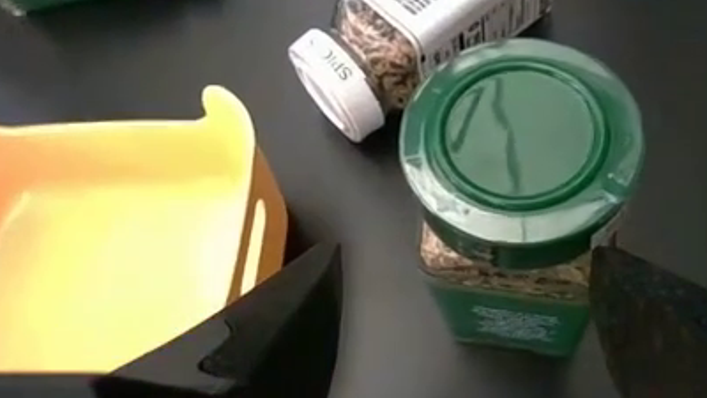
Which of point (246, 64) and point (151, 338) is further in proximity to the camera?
point (246, 64)

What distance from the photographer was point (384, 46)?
20.4cm

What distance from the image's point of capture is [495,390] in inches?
7.33

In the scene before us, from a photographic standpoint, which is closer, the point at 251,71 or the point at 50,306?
the point at 50,306

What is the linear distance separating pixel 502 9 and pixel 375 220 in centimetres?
9.6

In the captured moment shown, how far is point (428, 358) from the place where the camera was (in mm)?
196

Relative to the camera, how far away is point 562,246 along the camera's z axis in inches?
3.80

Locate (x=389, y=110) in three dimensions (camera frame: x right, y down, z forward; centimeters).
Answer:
(1.4, -3.4, 21.9)

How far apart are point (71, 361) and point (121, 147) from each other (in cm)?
8.1

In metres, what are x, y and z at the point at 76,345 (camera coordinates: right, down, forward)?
(-0.103, 0.055, 0.225)

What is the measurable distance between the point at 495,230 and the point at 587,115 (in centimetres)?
2.8

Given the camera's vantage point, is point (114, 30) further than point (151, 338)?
Yes

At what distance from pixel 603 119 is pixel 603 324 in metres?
0.036

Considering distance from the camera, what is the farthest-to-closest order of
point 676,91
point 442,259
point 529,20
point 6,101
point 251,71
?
point 6,101 → point 251,71 → point 529,20 → point 676,91 → point 442,259

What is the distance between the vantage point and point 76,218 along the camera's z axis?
250 millimetres

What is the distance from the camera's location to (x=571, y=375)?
182 mm

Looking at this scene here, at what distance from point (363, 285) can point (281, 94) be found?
3.85 inches

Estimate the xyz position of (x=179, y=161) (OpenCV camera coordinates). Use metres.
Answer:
(-0.068, -0.015, 0.230)

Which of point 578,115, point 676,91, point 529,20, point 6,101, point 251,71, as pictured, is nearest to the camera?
point 578,115

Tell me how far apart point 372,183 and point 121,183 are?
105mm

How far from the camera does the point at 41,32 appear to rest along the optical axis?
12.33 inches

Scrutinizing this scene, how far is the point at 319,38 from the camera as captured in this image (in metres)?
0.207

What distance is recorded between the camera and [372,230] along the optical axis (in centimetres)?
22.0
